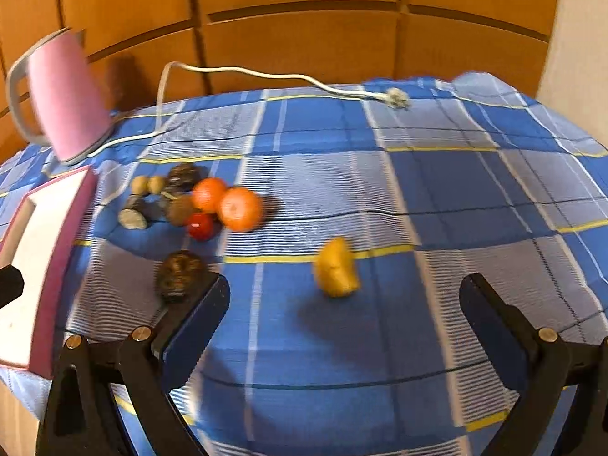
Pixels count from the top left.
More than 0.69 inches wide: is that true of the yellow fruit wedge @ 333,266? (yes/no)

Yes

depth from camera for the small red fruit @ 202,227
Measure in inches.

Depth: 9.2 inches.

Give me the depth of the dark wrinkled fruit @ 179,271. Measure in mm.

Looks like 186 millimeters.

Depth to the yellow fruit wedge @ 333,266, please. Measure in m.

It's roughly 0.199 meters from the lens.

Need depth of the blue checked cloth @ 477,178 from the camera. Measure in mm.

Looks like 314 millimeters.

